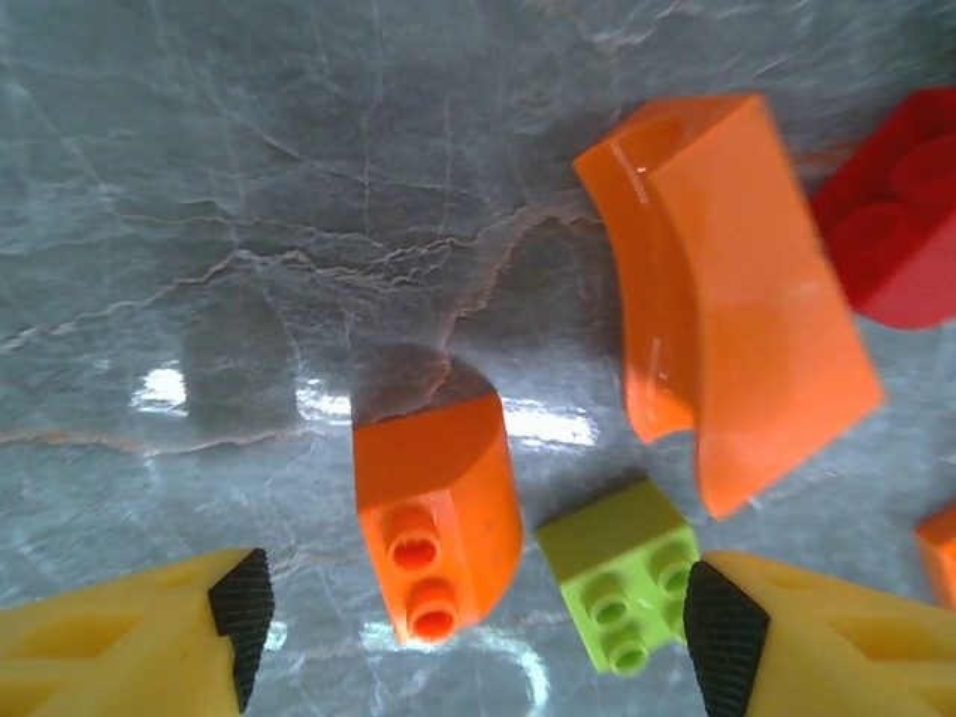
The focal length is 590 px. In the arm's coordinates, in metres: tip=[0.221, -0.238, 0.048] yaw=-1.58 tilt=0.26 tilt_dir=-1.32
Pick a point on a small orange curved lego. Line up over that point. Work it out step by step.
Small orange curved lego: at (436, 516)
Where the gripper would land: (465, 540)
Error right in the image ≈ -0.004 m
Error up in the image ≈ 0.006 m
Image right, in the arm's axes = (cos(yaw), sin(yaw)) = (cos(-1.58), sin(-1.58)) = (-0.009, -1.000)
Image up, in the arm's axes = (-sin(yaw), cos(yaw)) = (1.000, -0.009)
Move = error right × image right + error up × image up = -0.004 × (-0.009, -1.000) + 0.006 × (1.000, -0.009) = (0.006, 0.004) m
Goal = tip + move = (0.221, -0.238) + (0.006, 0.004) = (0.227, -0.234) m
Length of the move = √(0.006² + 0.004²) = 0.007 m
Already lined up (within 0.02 m)? 0.007 < 0.02, so yes
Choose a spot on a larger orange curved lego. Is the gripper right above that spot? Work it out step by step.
Larger orange curved lego: at (732, 299)
Where the gripper would land: (465, 540)
Error right in the image ≈ 0.044 m
Error up in the image ≈ 0.040 m
Image right, in the arm's axes = (cos(yaw), sin(yaw)) = (cos(-1.58), sin(-1.58)) = (-0.009, -1.000)
Image up, in the arm's axes = (-sin(yaw), cos(yaw)) = (1.000, -0.009)
Move = error right × image right + error up × image up = 0.044 × (-0.009, -1.000) + 0.040 × (1.000, -0.009) = (0.040, -0.044) m
Goal = tip + move = (0.221, -0.238) + (0.040, -0.044) = (0.261, -0.282) m
Length of the move = √(0.040² + (-0.044)²) = 0.059 m
Lined up (within 0.02 m)? 0.059 ≥ 0.02, so no
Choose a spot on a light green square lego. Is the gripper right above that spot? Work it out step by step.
Light green square lego: at (620, 572)
Where the gripper would land: (465, 540)
Error right in the image ≈ 0.036 m
Error up in the image ≈ -0.024 m
Image right, in the arm's axes = (cos(yaw), sin(yaw)) = (cos(-1.58), sin(-1.58)) = (-0.009, -1.000)
Image up, in the arm's axes = (-sin(yaw), cos(yaw)) = (1.000, -0.009)
Move = error right × image right + error up × image up = 0.036 × (-0.009, -1.000) + (-0.024) × (1.000, -0.009) = (-0.024, -0.036) m
Goal = tip + move = (0.221, -0.238) + (-0.024, -0.036) = (0.197, -0.274) m
Length of the move = √((-0.024)² + (-0.036)²) = 0.043 m
Lined up (within 0.02 m)? 0.043 ≥ 0.02, so no
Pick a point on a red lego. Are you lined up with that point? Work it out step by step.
Red lego: at (896, 209)
Where the gripper would land: (465, 540)
Error right in the image ≈ 0.083 m
Error up in the image ≈ 0.052 m
Image right, in the arm's axes = (cos(yaw), sin(yaw)) = (cos(-1.58), sin(-1.58)) = (-0.009, -1.000)
Image up, in the arm's axes = (-sin(yaw), cos(yaw)) = (1.000, -0.009)
Move = error right × image right + error up × image up = 0.083 × (-0.009, -1.000) + 0.052 × (1.000, -0.009) = (0.051, -0.083) m
Goal = tip + move = (0.221, -0.238) + (0.051, -0.083) = (0.272, -0.321) m
Length of the move = √(0.051² + (-0.083)²) = 0.097 m
Lined up (within 0.02 m)? 0.097 ≥ 0.02, so no
